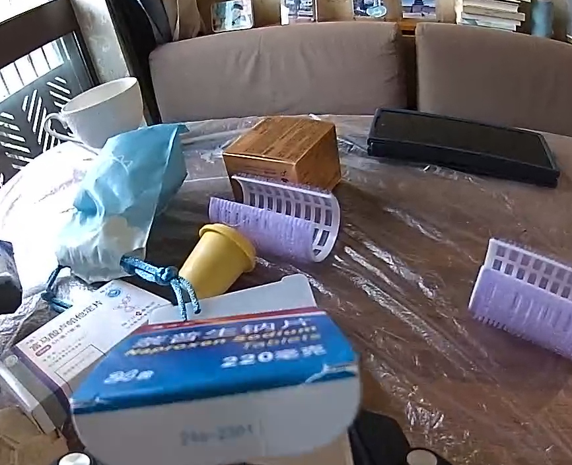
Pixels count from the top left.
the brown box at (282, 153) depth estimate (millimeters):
248
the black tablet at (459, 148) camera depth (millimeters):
288
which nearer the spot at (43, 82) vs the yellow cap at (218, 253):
yellow cap at (218, 253)
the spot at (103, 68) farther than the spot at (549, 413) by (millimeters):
1256
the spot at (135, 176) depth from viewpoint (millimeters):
240
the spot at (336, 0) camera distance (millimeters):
1352
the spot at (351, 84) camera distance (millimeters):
1265
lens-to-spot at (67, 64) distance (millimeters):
1358
